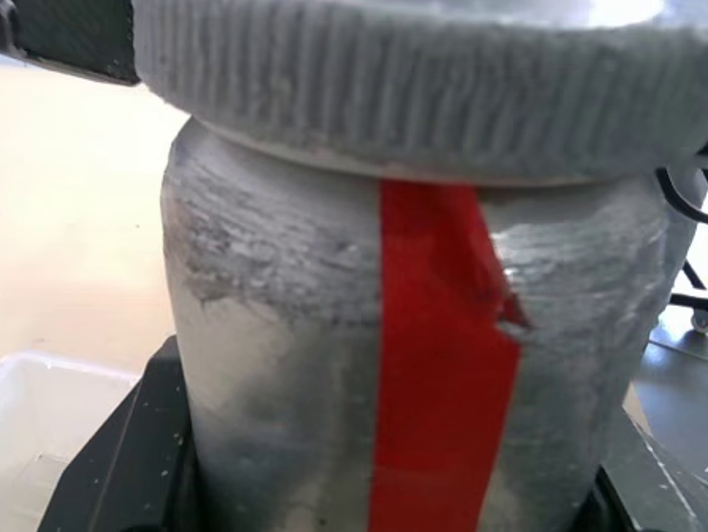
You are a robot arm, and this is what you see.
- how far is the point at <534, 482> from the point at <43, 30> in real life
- 69mm
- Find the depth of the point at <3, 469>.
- 239mm
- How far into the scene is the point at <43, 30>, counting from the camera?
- 67mm
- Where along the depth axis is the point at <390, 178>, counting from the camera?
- 53mm
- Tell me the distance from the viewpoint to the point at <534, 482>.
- 57mm
